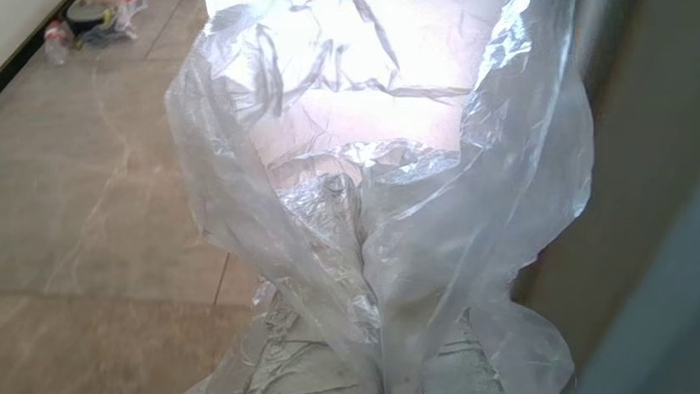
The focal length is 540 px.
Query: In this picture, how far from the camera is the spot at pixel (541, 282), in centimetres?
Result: 42.8 cm.
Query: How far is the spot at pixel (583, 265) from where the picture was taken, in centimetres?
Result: 40.4 cm, roughly.
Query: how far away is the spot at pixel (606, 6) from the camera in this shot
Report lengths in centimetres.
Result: The spot at pixel (606, 6) sits about 29.0 cm away.
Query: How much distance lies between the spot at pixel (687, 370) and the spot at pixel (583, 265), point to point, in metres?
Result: About 0.146 m, straight-line.
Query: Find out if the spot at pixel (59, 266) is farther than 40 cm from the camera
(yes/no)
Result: Yes
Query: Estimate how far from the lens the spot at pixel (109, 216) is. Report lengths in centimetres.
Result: The spot at pixel (109, 216) sits about 108.6 cm away.
